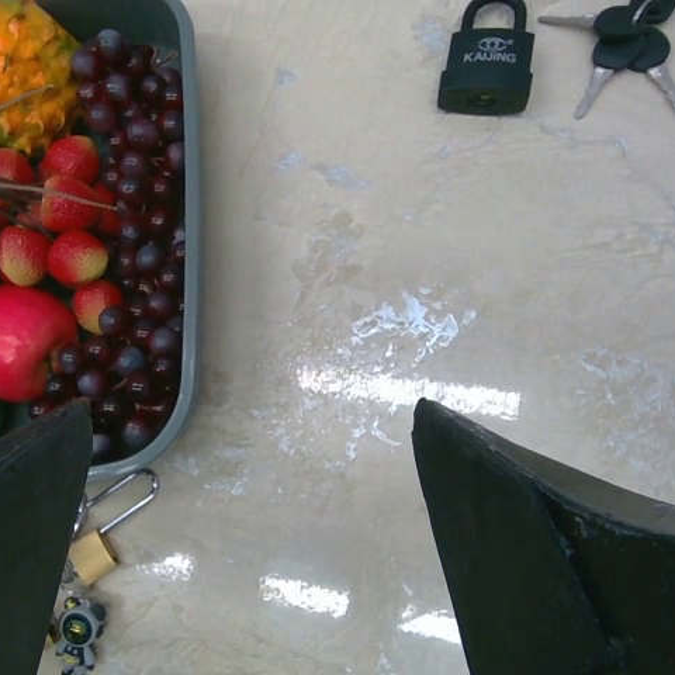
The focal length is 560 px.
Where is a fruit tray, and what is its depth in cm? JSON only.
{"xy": [158, 24], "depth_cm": 40.1}
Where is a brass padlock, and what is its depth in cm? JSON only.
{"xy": [93, 556], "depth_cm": 37.6}
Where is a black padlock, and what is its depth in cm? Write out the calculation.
Position in the image: (487, 78)
Edges: (449, 55), (531, 59)
Span in the image = sqrt((531 - 449)^2 + (59 - 55)^2) = 82 px
Physical span ≈ 5.1 cm
Distance from the camera = focal length * physical span / span in the image = 560 * 5.1 / 82 = 34.8 cm
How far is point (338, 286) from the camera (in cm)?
38.0
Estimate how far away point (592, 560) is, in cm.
7.0
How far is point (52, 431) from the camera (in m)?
0.121
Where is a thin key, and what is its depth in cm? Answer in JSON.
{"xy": [653, 56], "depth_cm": 35.0}
